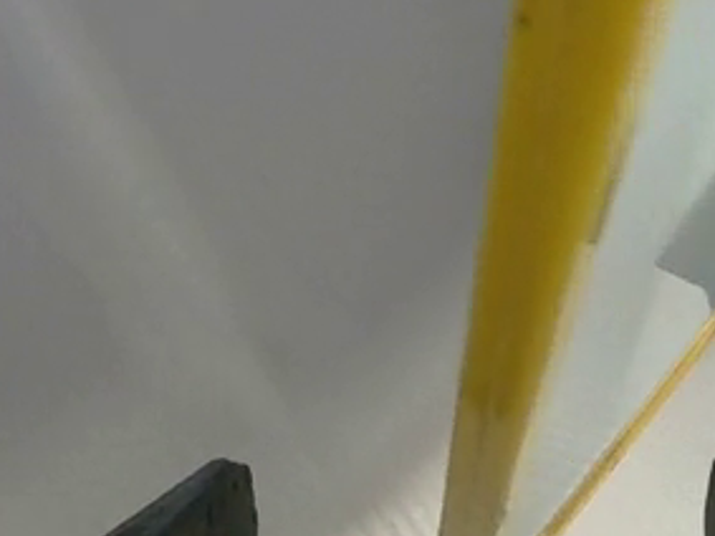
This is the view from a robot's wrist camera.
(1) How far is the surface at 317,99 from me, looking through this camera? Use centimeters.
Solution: 18.4 cm.
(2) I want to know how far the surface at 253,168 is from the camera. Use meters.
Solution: 0.178 m.
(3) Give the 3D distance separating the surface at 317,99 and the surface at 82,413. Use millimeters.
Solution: 62 mm.
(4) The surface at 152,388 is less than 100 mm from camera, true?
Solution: No.
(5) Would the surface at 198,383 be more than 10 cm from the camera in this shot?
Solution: Yes.
